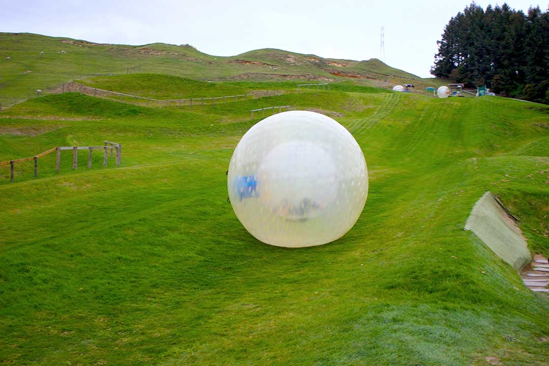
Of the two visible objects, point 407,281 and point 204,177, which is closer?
point 407,281

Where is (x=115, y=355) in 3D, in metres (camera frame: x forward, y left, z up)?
(8.95, 3.09, -3.34)

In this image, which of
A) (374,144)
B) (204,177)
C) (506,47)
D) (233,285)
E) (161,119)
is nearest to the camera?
(233,285)

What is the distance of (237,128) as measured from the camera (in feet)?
142

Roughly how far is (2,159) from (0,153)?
5.68ft

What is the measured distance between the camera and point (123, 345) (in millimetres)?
9344

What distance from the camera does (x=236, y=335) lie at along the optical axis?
938 cm

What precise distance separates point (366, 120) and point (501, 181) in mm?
25757

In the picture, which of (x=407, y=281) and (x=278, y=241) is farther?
(x=278, y=241)

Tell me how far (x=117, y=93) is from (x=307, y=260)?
153ft

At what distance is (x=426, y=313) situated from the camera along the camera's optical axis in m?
8.97

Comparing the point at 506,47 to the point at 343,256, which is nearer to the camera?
the point at 343,256

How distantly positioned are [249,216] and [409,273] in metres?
4.74

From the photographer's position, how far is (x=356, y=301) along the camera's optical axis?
10141 millimetres

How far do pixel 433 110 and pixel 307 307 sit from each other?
146 ft

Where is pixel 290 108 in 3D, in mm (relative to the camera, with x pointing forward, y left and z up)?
(49125, -1706, 7987)

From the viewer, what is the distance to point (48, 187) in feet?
68.1

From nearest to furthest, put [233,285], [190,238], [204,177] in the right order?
[233,285], [190,238], [204,177]

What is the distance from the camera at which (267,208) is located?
501 inches

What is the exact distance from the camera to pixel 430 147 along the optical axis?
122ft

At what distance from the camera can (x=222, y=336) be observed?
30.9ft

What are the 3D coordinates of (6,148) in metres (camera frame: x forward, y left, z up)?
(30.38, 17.63, 2.29)

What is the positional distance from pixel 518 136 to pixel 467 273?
32478 mm
